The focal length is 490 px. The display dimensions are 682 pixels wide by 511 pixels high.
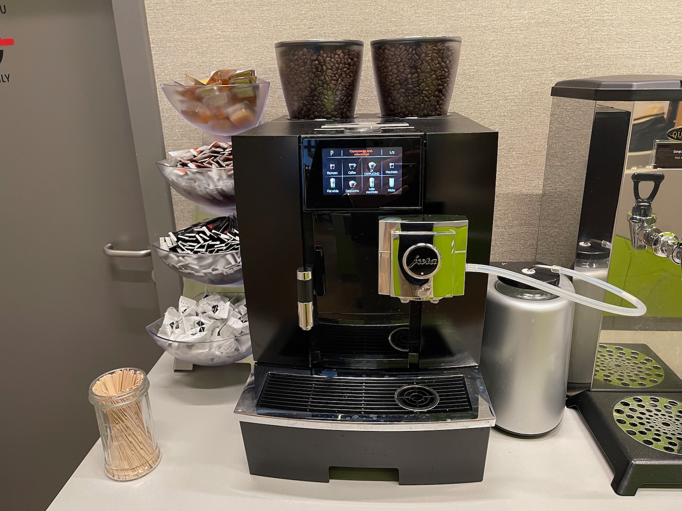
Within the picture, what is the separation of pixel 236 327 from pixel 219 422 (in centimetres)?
17

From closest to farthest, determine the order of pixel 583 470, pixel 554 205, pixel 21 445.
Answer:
pixel 583 470 < pixel 554 205 < pixel 21 445

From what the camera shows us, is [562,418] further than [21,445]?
No

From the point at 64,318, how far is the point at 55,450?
471mm

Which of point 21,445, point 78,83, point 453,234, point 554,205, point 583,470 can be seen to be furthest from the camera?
point 21,445

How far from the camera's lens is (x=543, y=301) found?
2.42 feet

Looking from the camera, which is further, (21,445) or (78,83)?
(21,445)

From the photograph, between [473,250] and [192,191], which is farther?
[192,191]

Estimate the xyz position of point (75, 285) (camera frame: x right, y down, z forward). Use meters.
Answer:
(-0.78, 0.09, 1.42)

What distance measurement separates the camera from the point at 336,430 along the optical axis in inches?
26.4

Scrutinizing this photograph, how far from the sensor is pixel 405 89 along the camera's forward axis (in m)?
0.81

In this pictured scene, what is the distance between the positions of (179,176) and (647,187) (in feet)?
2.48

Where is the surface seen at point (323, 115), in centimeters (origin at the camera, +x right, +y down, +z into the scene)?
(-3, -24, 82)

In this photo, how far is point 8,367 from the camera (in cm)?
148

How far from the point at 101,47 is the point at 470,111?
0.91 meters

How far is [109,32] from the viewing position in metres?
1.20

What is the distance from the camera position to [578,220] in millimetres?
814

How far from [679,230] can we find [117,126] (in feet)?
4.13

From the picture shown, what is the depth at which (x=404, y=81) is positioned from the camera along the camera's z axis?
810 mm

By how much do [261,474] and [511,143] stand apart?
799 mm

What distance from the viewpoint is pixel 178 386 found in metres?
0.95

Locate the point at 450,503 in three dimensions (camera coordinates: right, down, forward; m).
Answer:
(0.15, 0.34, 0.67)

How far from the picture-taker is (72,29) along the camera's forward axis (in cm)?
121
